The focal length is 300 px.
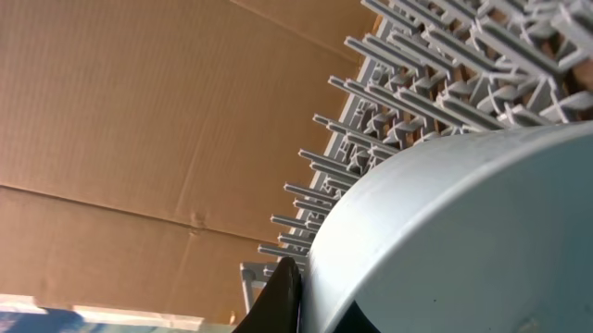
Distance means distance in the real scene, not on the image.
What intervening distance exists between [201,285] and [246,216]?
0.557 feet

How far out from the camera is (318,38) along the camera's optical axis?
1.615 ft

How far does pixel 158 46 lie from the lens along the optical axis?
440mm

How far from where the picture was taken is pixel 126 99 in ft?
1.480

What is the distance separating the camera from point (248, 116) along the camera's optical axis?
1.661 feet

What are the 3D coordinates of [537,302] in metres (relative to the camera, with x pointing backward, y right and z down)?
(-0.124, 0.100, 0.056)

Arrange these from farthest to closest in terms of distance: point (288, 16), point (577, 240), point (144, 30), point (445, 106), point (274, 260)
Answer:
1. point (274, 260)
2. point (288, 16)
3. point (144, 30)
4. point (445, 106)
5. point (577, 240)

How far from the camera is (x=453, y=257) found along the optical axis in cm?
11.4

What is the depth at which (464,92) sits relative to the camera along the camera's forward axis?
0.279 metres

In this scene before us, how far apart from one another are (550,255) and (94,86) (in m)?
0.532

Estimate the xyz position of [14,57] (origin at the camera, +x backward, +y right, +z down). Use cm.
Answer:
(-40.1, -38.3, -14.8)

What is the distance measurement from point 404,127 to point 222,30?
1.012 feet

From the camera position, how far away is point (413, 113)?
33.2 centimetres

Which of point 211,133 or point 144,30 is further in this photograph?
point 211,133

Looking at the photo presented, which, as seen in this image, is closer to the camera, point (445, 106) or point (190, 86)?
point (445, 106)

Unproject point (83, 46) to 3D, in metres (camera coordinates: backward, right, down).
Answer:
(-0.417, -0.302, -0.169)

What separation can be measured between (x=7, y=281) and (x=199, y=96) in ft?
1.446

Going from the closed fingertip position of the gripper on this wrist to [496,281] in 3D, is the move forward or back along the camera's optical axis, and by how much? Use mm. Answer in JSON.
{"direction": "forward", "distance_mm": 26}

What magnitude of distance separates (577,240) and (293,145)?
17.68 inches

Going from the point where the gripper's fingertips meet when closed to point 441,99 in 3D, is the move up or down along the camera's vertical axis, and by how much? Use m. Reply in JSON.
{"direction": "up", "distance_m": 0.079}

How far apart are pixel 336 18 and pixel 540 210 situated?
46.0 cm

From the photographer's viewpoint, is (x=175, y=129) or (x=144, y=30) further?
(x=175, y=129)

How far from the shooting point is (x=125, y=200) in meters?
0.500

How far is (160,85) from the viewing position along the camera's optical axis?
0.457 meters

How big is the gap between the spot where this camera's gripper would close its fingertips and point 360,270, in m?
0.039

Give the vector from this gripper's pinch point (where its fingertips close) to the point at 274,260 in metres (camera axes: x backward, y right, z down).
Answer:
(-0.518, -0.049, 0.156)

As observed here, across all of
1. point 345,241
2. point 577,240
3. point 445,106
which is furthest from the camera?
point 445,106
